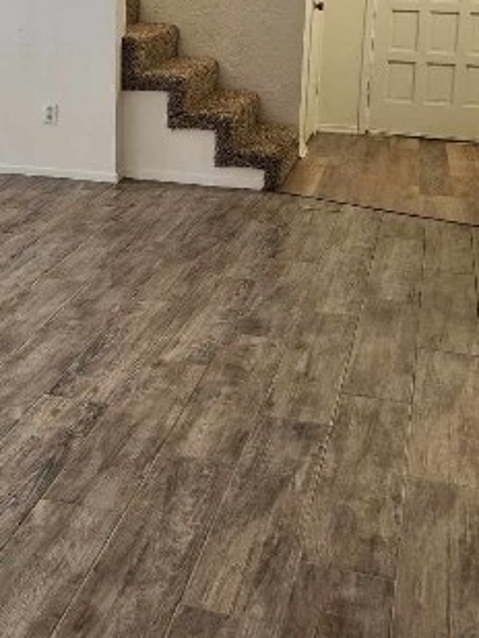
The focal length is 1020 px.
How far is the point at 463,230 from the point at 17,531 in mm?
3176

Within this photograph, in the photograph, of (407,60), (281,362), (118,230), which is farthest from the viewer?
(407,60)

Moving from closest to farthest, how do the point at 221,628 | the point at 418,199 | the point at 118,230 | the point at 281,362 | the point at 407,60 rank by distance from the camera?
the point at 221,628, the point at 281,362, the point at 118,230, the point at 418,199, the point at 407,60

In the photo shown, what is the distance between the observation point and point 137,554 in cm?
230

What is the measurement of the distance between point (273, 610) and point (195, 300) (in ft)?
5.92

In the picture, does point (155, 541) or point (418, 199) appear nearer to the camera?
point (155, 541)

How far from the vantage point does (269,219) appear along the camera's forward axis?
4.97 metres

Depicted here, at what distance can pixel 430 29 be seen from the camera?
717 centimetres

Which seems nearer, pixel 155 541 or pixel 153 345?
pixel 155 541

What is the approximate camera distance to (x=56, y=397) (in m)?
3.00

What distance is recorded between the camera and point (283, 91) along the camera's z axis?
614cm

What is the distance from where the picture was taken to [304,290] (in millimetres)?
4011

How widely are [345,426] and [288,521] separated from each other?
21.2 inches

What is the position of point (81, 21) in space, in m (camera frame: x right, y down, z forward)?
(-0.84, -1.59, 5.27)

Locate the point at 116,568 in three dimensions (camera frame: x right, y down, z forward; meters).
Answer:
(-0.26, 0.52, 2.25)

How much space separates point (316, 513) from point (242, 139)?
342 centimetres

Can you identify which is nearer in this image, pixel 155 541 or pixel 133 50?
pixel 155 541

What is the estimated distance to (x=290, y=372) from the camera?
10.7ft

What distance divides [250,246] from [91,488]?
7.07 feet

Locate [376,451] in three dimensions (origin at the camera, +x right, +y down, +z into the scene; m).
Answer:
(0.35, 0.33, 2.83)

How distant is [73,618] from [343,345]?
1635 mm

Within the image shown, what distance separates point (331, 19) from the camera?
7270 mm

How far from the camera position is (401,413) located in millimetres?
3055
